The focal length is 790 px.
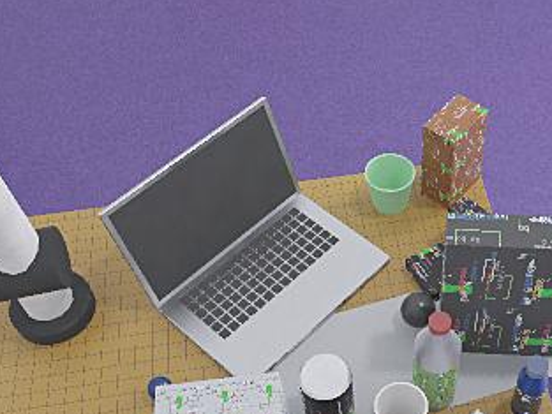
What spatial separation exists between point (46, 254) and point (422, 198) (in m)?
0.63

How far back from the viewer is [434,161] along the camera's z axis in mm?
1319

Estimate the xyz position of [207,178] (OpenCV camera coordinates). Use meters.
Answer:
(-0.107, -0.044, 1.289)

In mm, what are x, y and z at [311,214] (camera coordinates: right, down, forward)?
(62, 12, 1395)

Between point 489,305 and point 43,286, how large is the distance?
0.65m

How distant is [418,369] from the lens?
1062 mm

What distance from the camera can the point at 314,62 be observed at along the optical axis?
2615 mm

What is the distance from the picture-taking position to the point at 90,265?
1396 mm

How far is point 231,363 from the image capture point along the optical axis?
122.2 cm

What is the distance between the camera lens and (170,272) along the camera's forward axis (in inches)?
51.15

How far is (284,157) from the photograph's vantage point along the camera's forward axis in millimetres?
1379

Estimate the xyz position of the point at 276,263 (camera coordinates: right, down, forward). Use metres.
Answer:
(0.000, 0.095, 1.334)

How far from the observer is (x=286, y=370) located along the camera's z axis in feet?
3.99

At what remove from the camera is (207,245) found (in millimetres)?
1330
